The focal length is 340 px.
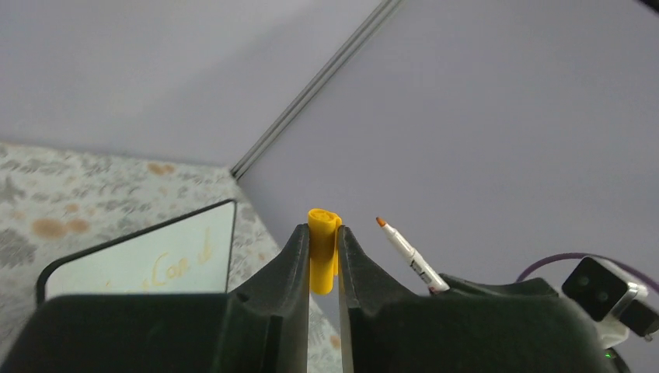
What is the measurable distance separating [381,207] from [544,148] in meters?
0.39

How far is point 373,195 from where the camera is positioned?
2.872ft

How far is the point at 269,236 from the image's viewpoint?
0.93 meters

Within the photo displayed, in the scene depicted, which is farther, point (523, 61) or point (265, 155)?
point (265, 155)

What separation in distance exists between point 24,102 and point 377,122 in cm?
70.1

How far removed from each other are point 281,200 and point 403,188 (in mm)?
365

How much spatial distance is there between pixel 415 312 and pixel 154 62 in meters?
0.70

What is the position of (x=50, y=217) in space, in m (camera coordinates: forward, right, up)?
(0.514, -0.437, -0.042)

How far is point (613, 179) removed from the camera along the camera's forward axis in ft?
2.16

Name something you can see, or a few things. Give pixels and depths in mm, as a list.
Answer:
- small yellow cap (323, 250): 146 mm

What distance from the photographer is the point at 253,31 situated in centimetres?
67.9

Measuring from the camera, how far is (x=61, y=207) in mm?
536

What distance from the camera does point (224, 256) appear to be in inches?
21.99

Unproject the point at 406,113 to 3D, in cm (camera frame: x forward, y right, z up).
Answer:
(84.3, 18.9, 19.2)

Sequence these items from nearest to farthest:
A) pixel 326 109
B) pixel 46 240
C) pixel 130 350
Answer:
pixel 130 350
pixel 46 240
pixel 326 109

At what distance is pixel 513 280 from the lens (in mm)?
732

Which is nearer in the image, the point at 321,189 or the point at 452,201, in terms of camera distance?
the point at 452,201

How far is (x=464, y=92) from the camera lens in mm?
782
